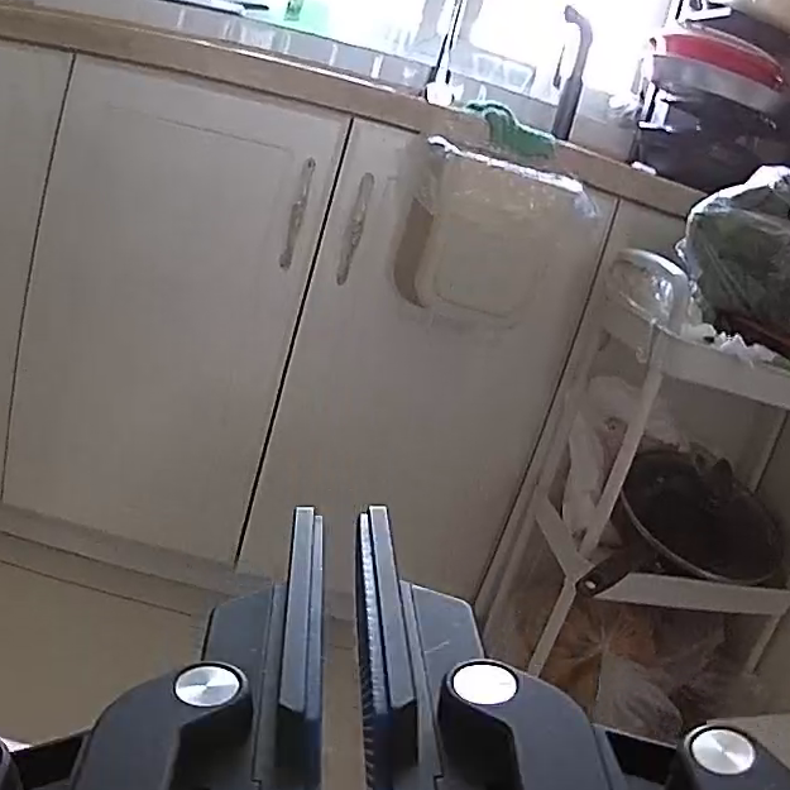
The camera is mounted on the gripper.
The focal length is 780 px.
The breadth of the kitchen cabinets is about 36 centimetres.
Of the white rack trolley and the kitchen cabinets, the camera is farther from the kitchen cabinets.
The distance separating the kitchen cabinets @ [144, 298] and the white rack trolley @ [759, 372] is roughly 75 centimetres.
